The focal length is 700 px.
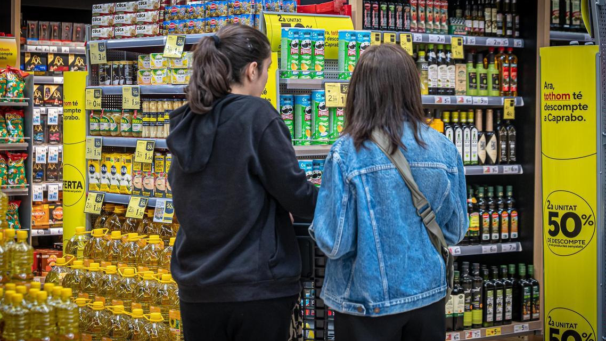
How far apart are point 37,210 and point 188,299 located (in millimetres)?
5611

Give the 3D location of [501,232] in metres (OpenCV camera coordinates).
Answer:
(1.53, 0.47, 5.42)

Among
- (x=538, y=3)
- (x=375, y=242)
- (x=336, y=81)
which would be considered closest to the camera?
(x=375, y=242)

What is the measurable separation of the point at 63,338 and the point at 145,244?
166cm

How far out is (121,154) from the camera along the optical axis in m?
4.61

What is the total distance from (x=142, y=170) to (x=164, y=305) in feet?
3.51

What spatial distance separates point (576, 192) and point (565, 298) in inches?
26.6

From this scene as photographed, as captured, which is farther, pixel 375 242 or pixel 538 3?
pixel 538 3

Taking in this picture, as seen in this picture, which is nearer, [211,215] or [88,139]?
[211,215]

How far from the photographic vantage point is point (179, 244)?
7.74 feet

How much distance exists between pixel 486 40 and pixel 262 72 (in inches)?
130

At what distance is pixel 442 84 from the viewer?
5.12m

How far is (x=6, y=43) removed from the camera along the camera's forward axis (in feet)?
22.0

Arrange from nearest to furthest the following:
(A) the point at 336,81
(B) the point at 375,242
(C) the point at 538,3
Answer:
1. (B) the point at 375,242
2. (A) the point at 336,81
3. (C) the point at 538,3

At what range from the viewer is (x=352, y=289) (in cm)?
223

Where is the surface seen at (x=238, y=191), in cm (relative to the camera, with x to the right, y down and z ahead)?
(-20, 6, 222)

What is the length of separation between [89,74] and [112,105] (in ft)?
1.21

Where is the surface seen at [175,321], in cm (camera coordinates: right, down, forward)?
(-66, 78, 365)

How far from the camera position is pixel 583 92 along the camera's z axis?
429cm

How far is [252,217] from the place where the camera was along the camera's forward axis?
2228mm

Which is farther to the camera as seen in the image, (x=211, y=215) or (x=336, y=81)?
(x=336, y=81)

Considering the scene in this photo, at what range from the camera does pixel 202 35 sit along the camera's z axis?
422 cm

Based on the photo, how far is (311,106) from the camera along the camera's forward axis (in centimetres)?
407
